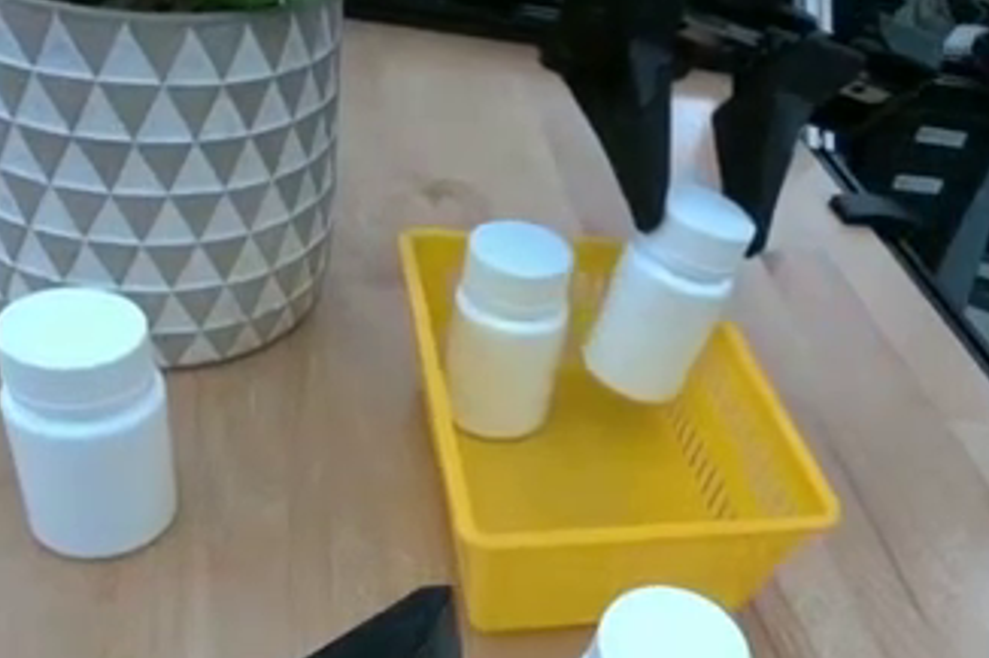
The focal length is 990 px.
1. Could you tell me how long the white pill bottle is in the real world? In centimetres, please. Roughly is fine. Format: JSON
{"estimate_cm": 8}
2. I'd like to know the width of the white pill bottle. In centimetres, please. Roughly is fine. Format: JSON
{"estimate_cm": 4}
3. What distance is the pale triangle-patterned pot from the camera at? In centimetres, please. Roughly is fine. Format: JSON
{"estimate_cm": 29}
